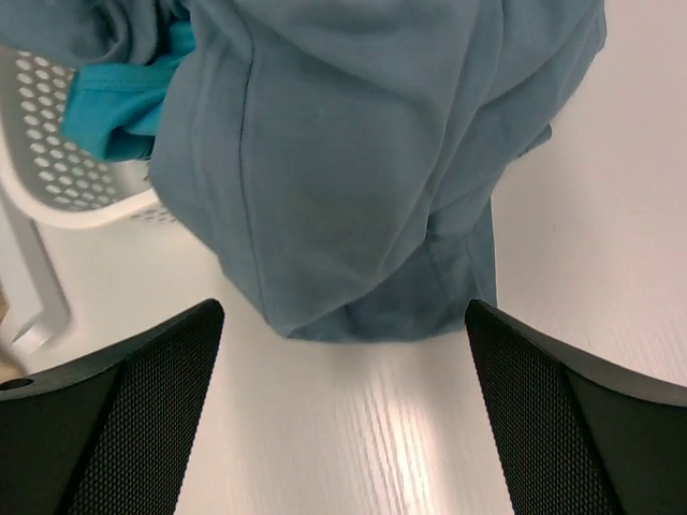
> To drag the white laundry basket @ (68, 190) across to the cloth @ (113, 112), does it go up or down in the image?
A. down B. up
B. up
> From the camera's perspective, does the hand sit right or left of the cloth @ (113, 112)?
A. right B. left
A. right
> gripper needs to line up with the white laundry basket @ (68, 190) — move left or right?
A. left B. right
A. left
